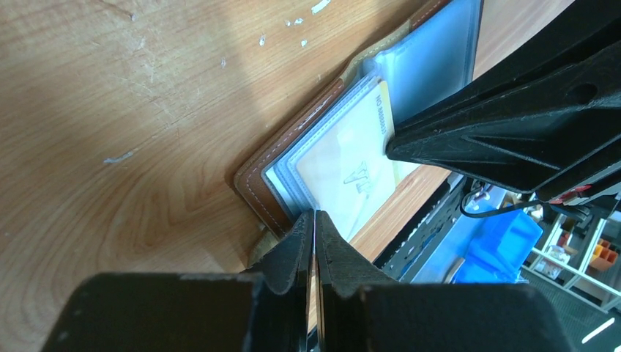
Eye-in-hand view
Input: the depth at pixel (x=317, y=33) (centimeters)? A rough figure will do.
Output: 11 cm
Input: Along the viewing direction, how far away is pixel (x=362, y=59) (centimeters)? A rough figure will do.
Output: 13 cm
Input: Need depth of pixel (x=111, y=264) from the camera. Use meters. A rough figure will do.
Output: 0.09 m
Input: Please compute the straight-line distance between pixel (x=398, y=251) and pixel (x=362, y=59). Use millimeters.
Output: 231 mm
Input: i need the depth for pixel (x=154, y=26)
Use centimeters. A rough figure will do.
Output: 7 cm
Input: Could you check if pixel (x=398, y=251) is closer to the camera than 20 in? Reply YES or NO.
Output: YES
